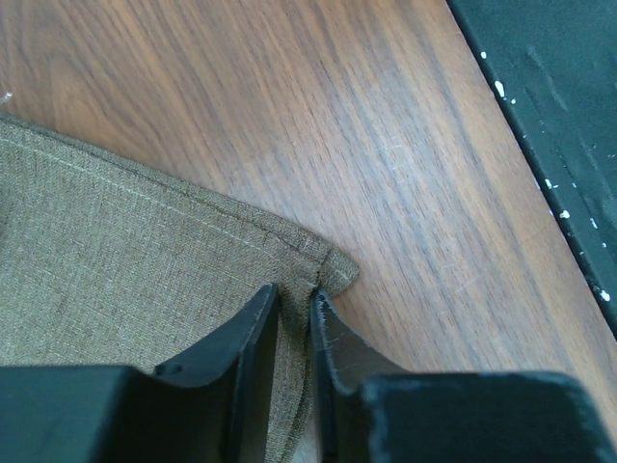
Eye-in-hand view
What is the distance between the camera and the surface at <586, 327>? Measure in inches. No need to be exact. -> 6 inches from the camera.
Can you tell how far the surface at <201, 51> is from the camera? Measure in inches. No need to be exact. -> That's 7 inches.
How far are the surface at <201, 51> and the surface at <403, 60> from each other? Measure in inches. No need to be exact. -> ~4 inches
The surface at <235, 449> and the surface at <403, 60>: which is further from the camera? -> My answer is the surface at <403, 60>.
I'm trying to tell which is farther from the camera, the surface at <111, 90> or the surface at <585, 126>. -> The surface at <111, 90>, it's more distant.
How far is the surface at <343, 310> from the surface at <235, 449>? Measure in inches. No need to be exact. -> approx 3 inches
